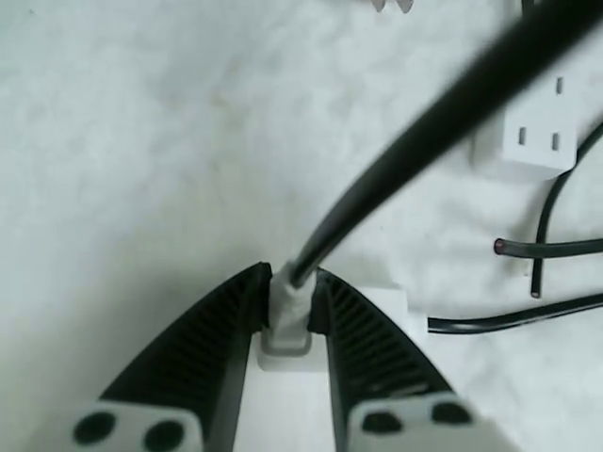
[request] Guess how far the white block @ (283,404) is from the lens. In inches, please. Number only.
[reply] 5.5
[request] How much distance separates the camera from the plug @ (283,317) (inches)? Number only.
[reply] 5.0
[request] Can you tell how far pixel (453,52) is from the camera (inches)? Number only.
[reply] 6.0
[request] Quick one: depth of pixel (357,168) (inches)? Number only.
[reply] 5.9
[request] what's the real distance pixel (269,153) to the plug @ (283,317)
In inches, please. Number only.
[reply] 2.3
